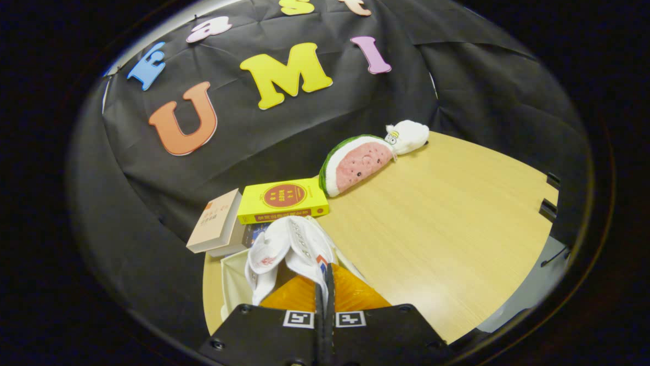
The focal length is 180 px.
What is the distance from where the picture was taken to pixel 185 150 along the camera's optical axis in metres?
0.560

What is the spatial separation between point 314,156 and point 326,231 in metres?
0.436

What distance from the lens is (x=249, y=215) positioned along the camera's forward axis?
1.480 ft

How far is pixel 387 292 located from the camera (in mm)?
259

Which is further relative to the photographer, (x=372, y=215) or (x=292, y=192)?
(x=292, y=192)

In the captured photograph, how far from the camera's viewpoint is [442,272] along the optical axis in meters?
0.242

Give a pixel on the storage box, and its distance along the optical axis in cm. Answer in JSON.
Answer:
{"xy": [232, 285], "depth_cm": 22.5}

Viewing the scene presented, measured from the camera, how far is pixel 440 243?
11.84 inches

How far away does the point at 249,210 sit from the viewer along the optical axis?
0.460m

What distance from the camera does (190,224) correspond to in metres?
0.688

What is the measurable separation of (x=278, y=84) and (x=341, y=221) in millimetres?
649

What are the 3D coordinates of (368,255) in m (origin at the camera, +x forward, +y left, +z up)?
(0.353, -0.095, -0.184)

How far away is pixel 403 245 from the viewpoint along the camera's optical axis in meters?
0.341

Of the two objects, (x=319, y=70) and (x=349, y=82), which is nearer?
(x=319, y=70)

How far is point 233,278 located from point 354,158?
1.588 feet

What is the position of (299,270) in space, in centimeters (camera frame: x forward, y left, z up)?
(11.7, 2.0, -7.5)

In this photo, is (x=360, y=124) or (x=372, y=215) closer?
(x=372, y=215)

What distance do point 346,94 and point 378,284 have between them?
830 mm
